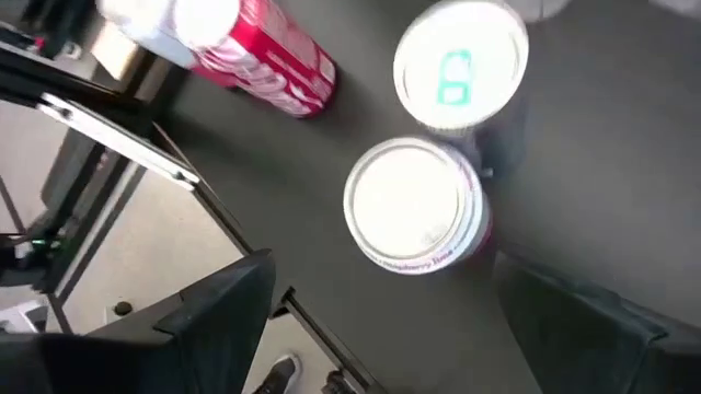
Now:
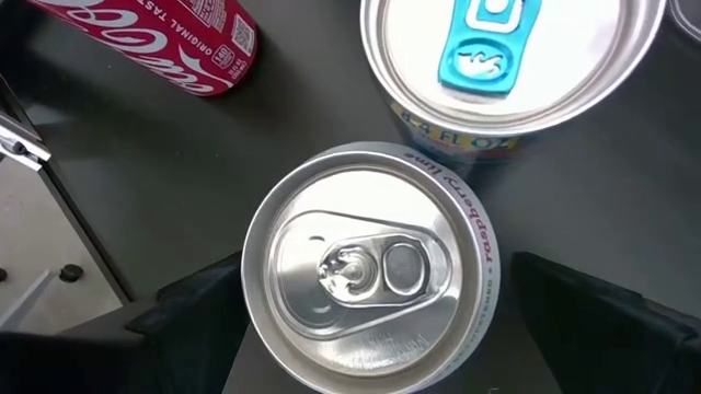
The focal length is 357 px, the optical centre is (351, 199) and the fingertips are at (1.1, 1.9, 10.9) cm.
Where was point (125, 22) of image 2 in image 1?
[266, 74]
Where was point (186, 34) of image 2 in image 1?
[296, 74]
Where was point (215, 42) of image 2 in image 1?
[311, 76]
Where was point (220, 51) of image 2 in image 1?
[315, 82]
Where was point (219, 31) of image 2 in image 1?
[313, 68]
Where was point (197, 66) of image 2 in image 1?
[301, 94]
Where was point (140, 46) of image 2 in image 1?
[271, 87]
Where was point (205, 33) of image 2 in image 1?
[306, 71]
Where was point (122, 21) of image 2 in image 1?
[264, 73]
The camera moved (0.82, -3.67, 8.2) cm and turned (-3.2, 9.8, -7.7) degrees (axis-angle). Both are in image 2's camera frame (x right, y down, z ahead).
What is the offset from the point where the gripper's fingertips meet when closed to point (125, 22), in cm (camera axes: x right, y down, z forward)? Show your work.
Same point in image 1: (266, 74)
Lens distortion: small
Corrected for the turn = (266, 74) rotated by (3.2, -9.8, 7.7) degrees = (216, 28)
Parallax in x = 216 - 125 = 91 px
Pixels from centre = 216 - 351 = -135 px
Depth = (focal length * move right - pixels from centre * move ahead) / parallax = (357 * 0.82 - (-135) * 8.2) / 91 = (292.74 - (-1107)) / 91 = 1399.74 / 91 = 15.4 cm
Right of the camera ~ -9.9 cm
Down from the camera ~ -7.7 cm
Offset = (right, down, depth) - fingertips = (-9.9, -7.7, 15.4) - (1.1, 1.9, 10.9) = (-11.0, -9.6, 4.5) cm
Between the fingers? no
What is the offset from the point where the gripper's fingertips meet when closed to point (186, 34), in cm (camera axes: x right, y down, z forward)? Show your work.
Same point in image 1: (296, 74)
Lens distortion: small
Corrected for the turn = (296, 74) rotated by (3.2, -9.8, 7.7) degrees = (249, 35)
Parallax in x = 249 - 186 = 63 px
Pixels from centre = 249 - 351 = -102 px
Depth = (focal length * move right - pixels from centre * move ahead) / parallax = (357 * 0.82 - (-102) * 8.2) / 63 = (292.74 - (-836.4)) / 63 = 1129.14 / 63 = 17.9 cm
Right of the camera = (x - centre x) * depth / focal length = (186 - 351) * 17.9 / 357 = -8.3 cm
Down from the camera = (y - centre y) * depth / focal length = (34 - 199) * 17.9 / 357 = -8.3 cm
Offset = (right, down, depth) - fingertips = (-8.3, -8.3, 17.9) - (1.1, 1.9, 10.9) = (-9.4, -10.2, 7.0) cm
Between the fingers? no
